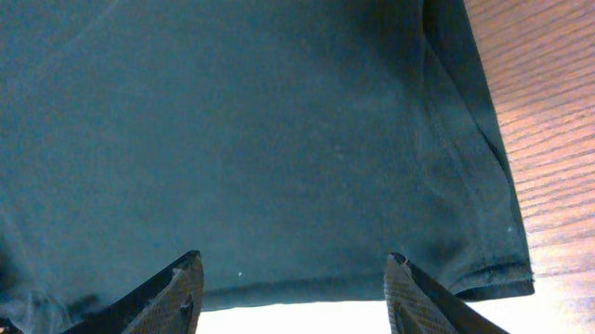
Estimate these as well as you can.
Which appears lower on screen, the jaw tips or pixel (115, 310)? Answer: pixel (115, 310)
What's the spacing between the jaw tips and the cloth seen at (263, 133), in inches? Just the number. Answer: 4.7
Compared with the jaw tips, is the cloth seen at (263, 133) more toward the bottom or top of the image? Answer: top
